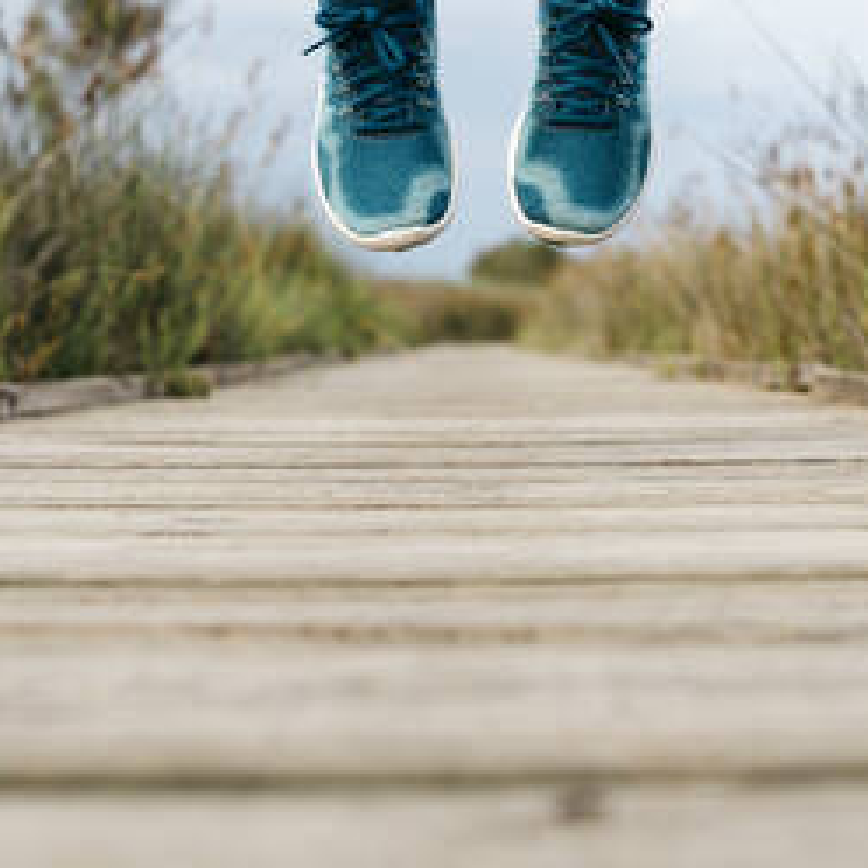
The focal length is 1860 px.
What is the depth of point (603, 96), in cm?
130.6
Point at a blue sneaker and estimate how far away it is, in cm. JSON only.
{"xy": [383, 110], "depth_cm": 131.4}
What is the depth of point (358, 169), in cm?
132.3
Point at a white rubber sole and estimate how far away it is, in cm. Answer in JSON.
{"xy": [386, 236], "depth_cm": 130.3}
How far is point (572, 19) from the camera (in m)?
1.283
